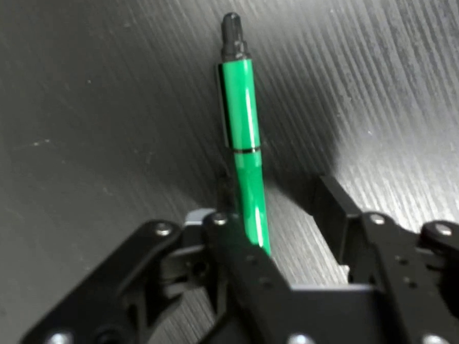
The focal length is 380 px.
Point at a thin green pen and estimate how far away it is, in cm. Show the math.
Location: (245, 118)
Edges: (225, 137), (259, 133)
Apparent span = sqrt((259 - 225)^2 + (137 - 133)^2) = 34 px
Real span ≈ 1.4 cm
Depth = focal length * real span / apparent span = 380 * 1.4 / 34 = 15.6 cm
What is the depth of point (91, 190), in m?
0.17
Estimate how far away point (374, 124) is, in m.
0.16
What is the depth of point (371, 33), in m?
0.15
